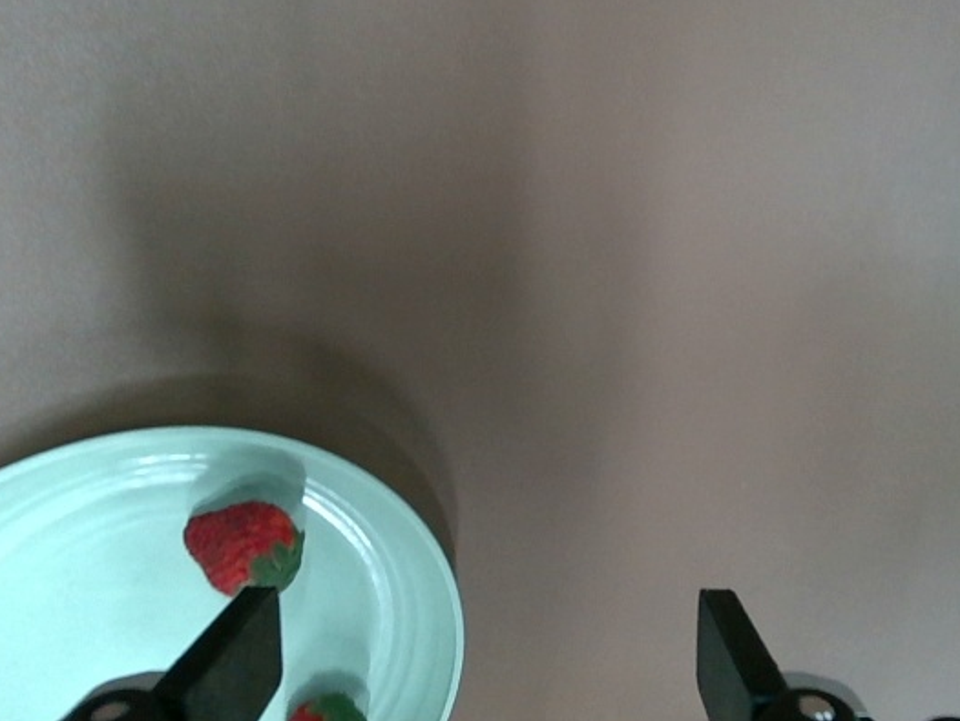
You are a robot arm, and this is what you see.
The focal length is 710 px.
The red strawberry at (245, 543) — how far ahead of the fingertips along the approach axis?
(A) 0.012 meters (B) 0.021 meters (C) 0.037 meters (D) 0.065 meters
(D)
